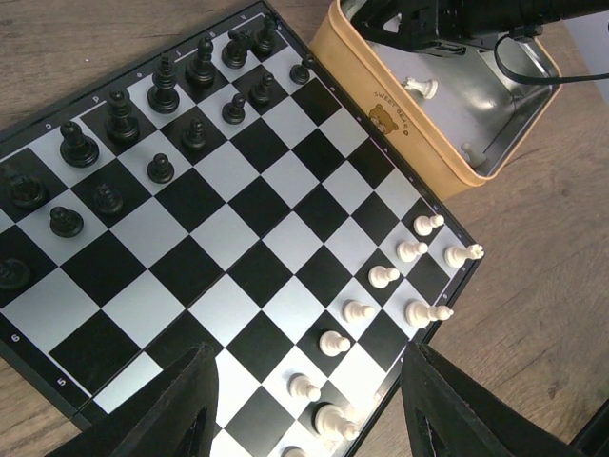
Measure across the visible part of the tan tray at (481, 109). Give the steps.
Physical span ≈ 19.2 cm
Opposite edges: (311, 48), (515, 150)
Span in pixels = √((515 - 311)² + (150 - 48)²) = 228 px
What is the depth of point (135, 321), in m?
0.208
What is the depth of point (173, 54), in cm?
25.3
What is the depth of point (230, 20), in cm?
27.7
